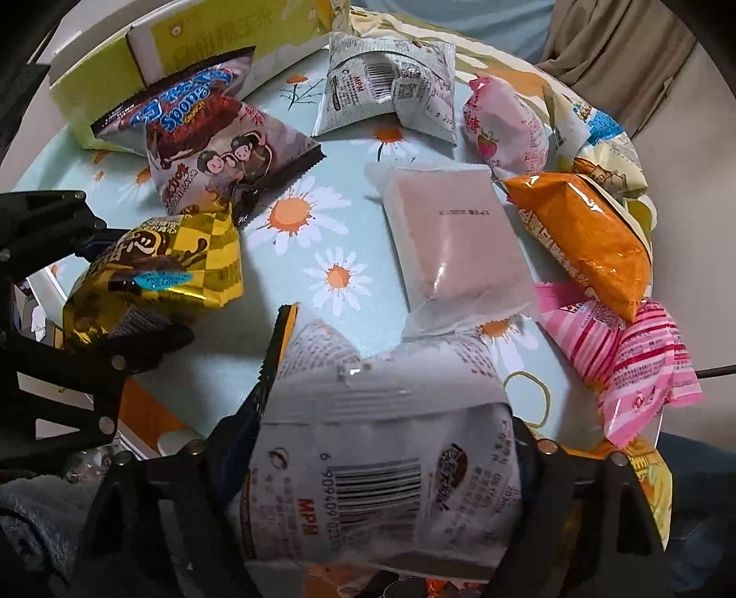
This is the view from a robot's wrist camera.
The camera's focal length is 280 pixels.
Where in the image can you see the frosted pink cake pack?
(455, 239)
Where in the image can you see an orange bag?
(584, 239)
Tell me the distance from the camera to the pink strawberry pack. Report lengths in centimeters. Roughly is fine.
14
